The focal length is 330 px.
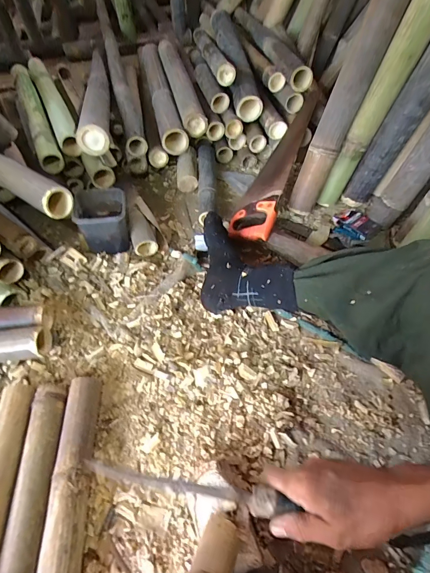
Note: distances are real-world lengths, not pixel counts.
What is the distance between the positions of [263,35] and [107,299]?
3.362ft

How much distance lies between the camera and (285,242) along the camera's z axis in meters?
0.760

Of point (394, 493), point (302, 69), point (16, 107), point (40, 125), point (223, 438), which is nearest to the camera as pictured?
point (394, 493)

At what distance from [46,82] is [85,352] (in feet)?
3.054

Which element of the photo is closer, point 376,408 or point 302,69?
point 376,408

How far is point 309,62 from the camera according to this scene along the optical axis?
1.092 meters

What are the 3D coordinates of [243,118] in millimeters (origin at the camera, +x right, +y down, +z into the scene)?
(83, -487, 969)

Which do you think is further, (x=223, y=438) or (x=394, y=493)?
(x=223, y=438)

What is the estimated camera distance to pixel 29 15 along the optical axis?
1.415 m

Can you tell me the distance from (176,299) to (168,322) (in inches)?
2.26

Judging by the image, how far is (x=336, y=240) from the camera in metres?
0.792

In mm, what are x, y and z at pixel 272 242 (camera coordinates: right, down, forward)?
(133, -101, 775)

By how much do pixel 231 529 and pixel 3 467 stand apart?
33.8 centimetres

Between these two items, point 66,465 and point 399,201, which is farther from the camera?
point 399,201

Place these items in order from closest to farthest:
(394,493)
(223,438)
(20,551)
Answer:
(394,493), (20,551), (223,438)

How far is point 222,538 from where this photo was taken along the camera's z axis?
41.4cm

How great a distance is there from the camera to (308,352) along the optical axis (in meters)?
0.655

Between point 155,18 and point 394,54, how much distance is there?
1.534 metres

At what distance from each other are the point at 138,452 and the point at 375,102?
2.805ft

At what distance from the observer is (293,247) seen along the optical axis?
29.57 inches

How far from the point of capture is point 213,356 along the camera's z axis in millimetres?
646

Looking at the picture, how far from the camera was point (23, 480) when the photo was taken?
1.573 feet

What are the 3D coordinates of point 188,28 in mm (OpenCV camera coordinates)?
(-127, -1239, 1602)
